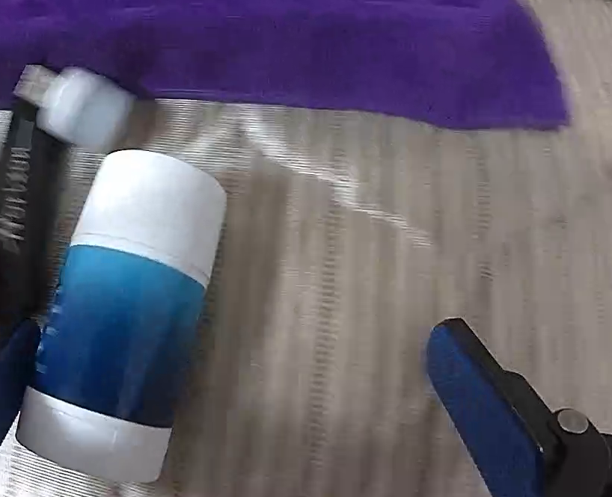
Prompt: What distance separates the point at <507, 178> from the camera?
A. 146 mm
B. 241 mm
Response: A

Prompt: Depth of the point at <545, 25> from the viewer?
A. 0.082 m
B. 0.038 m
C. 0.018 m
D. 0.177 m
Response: D

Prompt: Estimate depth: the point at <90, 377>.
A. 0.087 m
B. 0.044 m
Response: A

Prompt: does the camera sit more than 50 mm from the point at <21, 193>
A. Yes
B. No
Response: A

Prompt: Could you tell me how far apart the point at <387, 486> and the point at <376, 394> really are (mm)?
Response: 27 mm

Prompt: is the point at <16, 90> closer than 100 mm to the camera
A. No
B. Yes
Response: A

